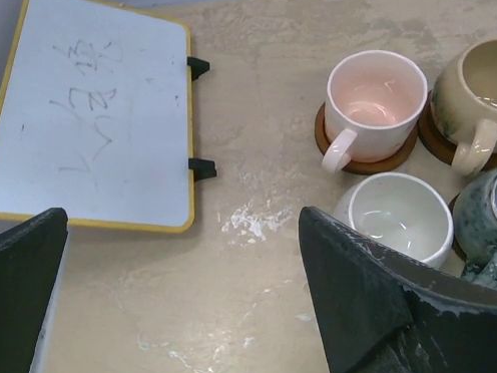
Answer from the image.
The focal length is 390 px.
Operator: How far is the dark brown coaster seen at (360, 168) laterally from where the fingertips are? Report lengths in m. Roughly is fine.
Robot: right: 0.18 m
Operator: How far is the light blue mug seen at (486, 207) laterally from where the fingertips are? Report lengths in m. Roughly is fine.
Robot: right: 0.23 m
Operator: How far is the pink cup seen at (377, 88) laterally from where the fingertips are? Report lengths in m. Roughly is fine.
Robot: right: 0.19 m
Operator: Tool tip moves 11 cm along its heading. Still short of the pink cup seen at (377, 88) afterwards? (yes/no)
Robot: yes
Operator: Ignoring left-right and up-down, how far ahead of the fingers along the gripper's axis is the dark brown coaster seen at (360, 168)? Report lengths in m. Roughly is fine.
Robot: 0.18 m
